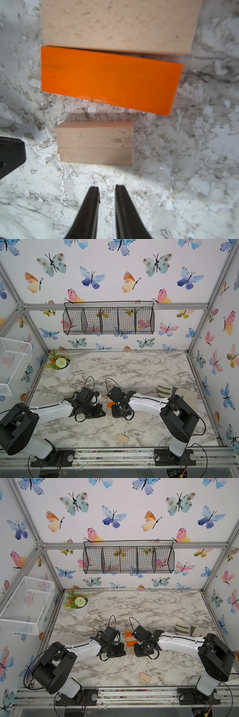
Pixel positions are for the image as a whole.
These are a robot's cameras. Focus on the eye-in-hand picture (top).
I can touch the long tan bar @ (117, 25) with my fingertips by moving 0.007m right, 0.098m up and 0.026m forward.
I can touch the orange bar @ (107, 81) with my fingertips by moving 0.002m right, 0.070m up and 0.023m forward.
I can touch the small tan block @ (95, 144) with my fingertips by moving 0.006m left, 0.029m up and 0.016m forward.
